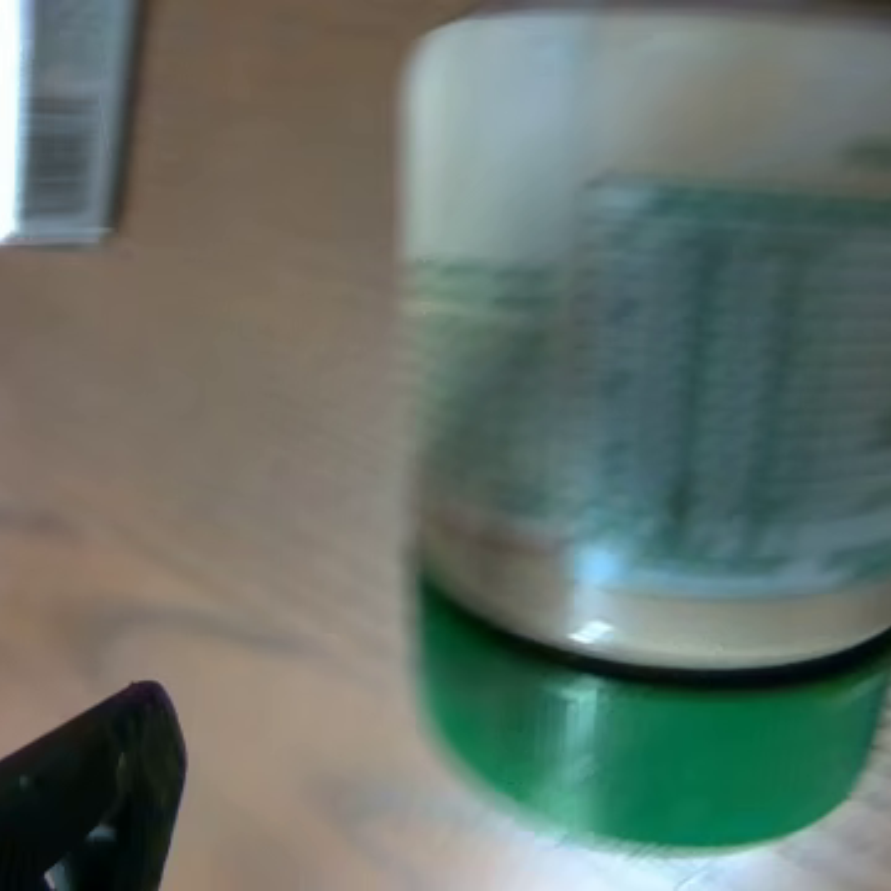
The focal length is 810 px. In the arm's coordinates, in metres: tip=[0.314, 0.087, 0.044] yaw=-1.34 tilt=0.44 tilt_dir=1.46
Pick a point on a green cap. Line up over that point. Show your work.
Green cap: at (649, 741)
Where the gripper would land: (565, 736)
Gap right in the picture ≈ 0.011 m
Gap up in the picture ≈ 0.004 m
Picture right, in the arm's axes = (cos(yaw), sin(yaw)) = (cos(-1.34), sin(-1.34)) = (0.229, -0.973)
Picture up, in the arm's axes = (-sin(yaw), cos(yaw)) = (0.973, 0.229)
Move = gap right × picture right + gap up × picture up = 0.011 × (0.229, -0.973) + 0.004 × (0.973, 0.229) = (0.006, -0.010) m
Goal = tip + move = (0.314, 0.087) + (0.006, -0.010) = (0.320, 0.077) m
Length of the move = √(0.006² + (-0.010)²) = 0.012 m
Lined up already (within 0.02 m)? 0.012 < 0.02, so yes
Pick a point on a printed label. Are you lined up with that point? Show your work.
Printed label: at (733, 372)
Where the gripper would land: (565, 736)
Gap right in the picture ≈ 0.018 m
Gap up in the picture ≈ 0.045 m
Picture right, in the arm's axes = (cos(yaw), sin(yaw)) = (cos(-1.34), sin(-1.34)) = (0.229, -0.973)
Picture up, in the arm's axes = (-sin(yaw), cos(yaw)) = (0.973, 0.229)
Move = gap right × picture right + gap up × picture up = 0.018 × (0.229, -0.973) + 0.045 × (0.973, 0.229) = (0.048, -0.007) m
Goal = tip + move = (0.314, 0.087) + (0.048, -0.007) = (0.362, 0.080) m
Length of the move = √(0.048² + (-0.007)²) = 0.049 m
Lined up (within 0.02 m)? 0.049 ≥ 0.02, so no
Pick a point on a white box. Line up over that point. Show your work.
White box: at (6, 112)
Where the gripper would land: (565, 736)
Gap right in the picture ≈ -0.136 m
Gap up in the picture ≈ 0.078 m
Picture right, in the arm's axes = (cos(yaw), sin(yaw)) = (cos(-1.34), sin(-1.34)) = (0.229, -0.973)
Picture up, in the arm's axes = (-sin(yaw), cos(yaw)) = (0.973, 0.229)
Move = gap right × picture right + gap up × picture up = -0.136 × (0.229, -0.973) + 0.078 × (0.973, 0.229) = (0.045, 0.150) m
Goal = tip + move = (0.314, 0.087) + (0.045, 0.150) = (0.359, 0.237) m
Length of the move = √(0.045² + 0.150²) = 0.157 m
Lined up already (within 0.02 m)? 0.157 ≥ 0.02, so no
